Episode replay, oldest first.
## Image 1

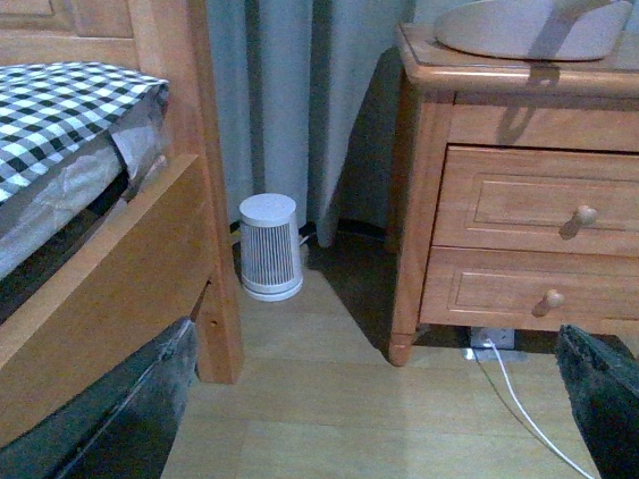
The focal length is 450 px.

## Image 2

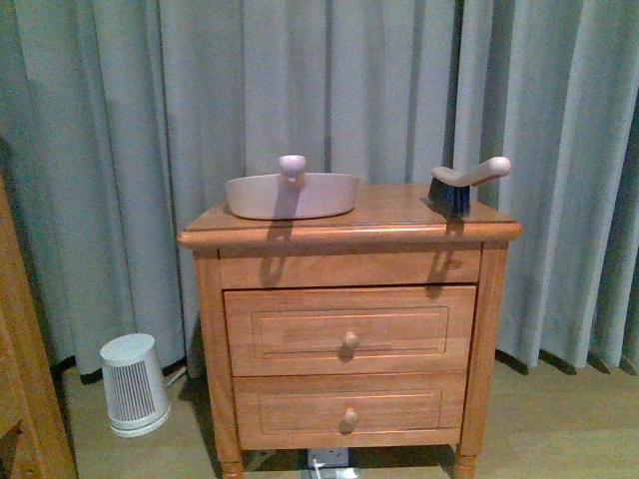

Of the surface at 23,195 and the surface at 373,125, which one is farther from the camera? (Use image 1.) the surface at 373,125
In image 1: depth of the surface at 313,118 897 millimetres
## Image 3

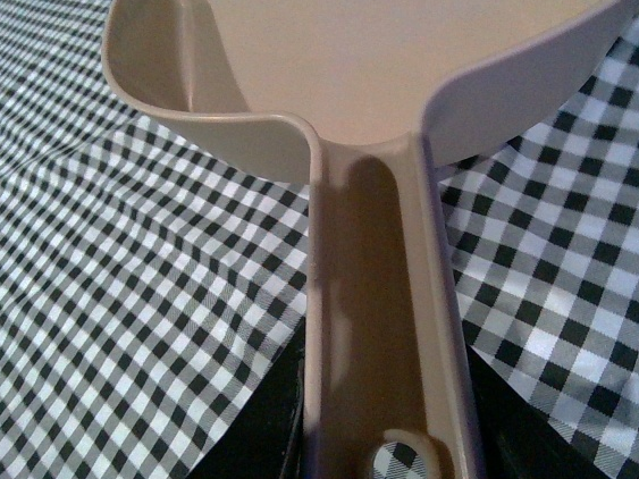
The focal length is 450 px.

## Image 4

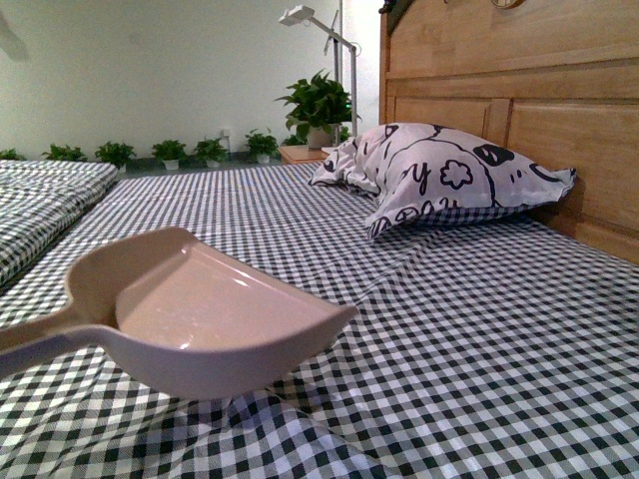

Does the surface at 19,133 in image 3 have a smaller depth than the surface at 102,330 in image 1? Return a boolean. false
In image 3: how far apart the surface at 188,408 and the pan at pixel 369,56 212 millimetres
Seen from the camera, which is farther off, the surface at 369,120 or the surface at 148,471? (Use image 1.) the surface at 369,120
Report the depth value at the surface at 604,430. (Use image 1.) 82 millimetres
